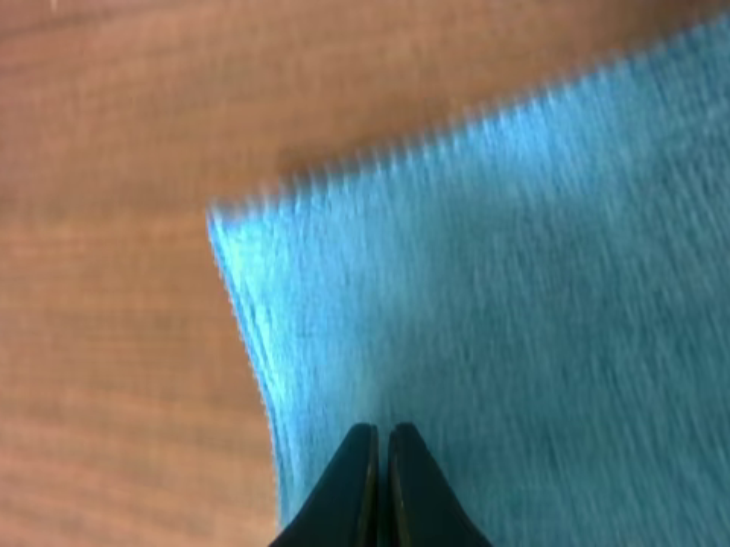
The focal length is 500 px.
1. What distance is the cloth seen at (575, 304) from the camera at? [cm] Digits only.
8.5
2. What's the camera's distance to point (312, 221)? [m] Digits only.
0.106
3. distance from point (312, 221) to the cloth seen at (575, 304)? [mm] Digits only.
55
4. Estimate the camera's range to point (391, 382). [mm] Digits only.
96
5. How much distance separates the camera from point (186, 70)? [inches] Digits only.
5.1
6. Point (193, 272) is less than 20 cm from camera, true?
yes
